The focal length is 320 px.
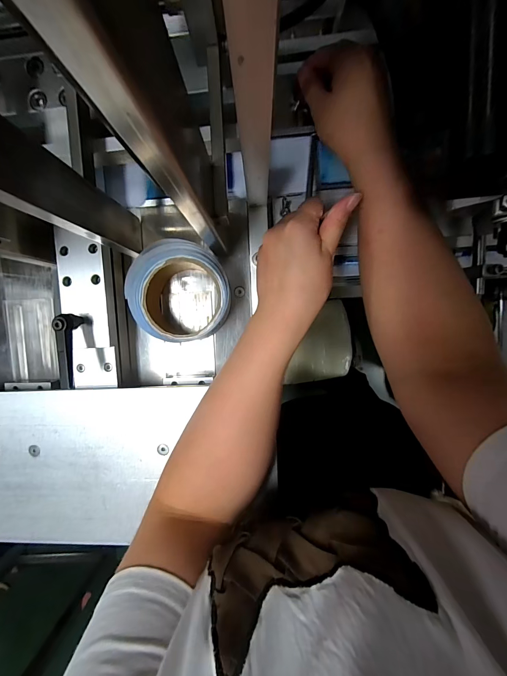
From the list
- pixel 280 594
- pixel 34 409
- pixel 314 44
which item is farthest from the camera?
pixel 34 409

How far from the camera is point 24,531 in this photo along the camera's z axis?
33.8 centimetres

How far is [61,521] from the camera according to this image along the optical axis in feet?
1.114

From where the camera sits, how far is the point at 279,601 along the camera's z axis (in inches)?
7.56

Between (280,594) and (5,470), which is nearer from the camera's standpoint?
(280,594)

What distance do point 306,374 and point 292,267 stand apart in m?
0.827

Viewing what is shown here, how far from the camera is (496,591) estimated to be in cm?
16.9

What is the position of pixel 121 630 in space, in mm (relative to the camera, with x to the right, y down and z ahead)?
(-85, 186, 193)

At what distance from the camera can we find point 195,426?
284mm

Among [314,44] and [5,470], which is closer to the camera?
[314,44]

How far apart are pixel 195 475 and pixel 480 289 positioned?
33.8cm

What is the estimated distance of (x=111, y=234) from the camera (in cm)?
28.8

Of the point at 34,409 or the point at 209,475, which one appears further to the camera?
the point at 34,409

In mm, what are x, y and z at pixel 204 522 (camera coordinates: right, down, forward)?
(-43, 153, 258)

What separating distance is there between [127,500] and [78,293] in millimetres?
232

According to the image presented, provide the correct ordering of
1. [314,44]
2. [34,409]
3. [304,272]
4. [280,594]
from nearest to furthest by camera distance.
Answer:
[280,594]
[304,272]
[314,44]
[34,409]

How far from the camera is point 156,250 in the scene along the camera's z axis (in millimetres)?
318

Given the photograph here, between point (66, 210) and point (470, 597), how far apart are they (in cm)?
34.5

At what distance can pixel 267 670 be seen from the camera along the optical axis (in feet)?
0.541

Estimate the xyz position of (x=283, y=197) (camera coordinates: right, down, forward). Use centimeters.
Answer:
(3.2, -15.9, 36.1)

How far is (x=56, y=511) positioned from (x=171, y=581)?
0.682ft

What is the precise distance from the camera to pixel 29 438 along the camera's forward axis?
0.334 m

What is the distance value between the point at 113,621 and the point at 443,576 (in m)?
0.203
